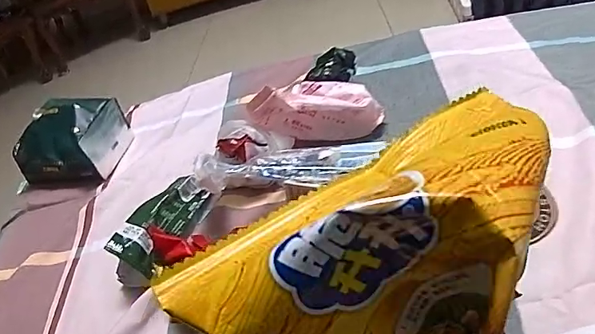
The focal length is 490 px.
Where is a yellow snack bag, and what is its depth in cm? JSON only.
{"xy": [366, 297], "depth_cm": 10.1}
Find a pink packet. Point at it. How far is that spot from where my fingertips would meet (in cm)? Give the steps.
Where the fingertips would meet: at (372, 325), depth ≈ 12.9 cm
Pink packet: at (323, 110), depth ≈ 47.8 cm
Forward = object depth - fingertip depth = 47.8 - 12.9 = 34.9 cm
Right of the fingertips ≈ -4.5 cm
Down from the fingertips ≈ -11.5 cm
Distance = √(forward² + right² + down²) = √(34.9² + (-4.5)² + (-11.5)²) = 37.0 cm
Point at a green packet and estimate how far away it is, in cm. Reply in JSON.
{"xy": [180, 207], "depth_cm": 44.4}
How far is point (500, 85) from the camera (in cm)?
53.8
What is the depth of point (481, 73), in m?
0.564
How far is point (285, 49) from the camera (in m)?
1.829
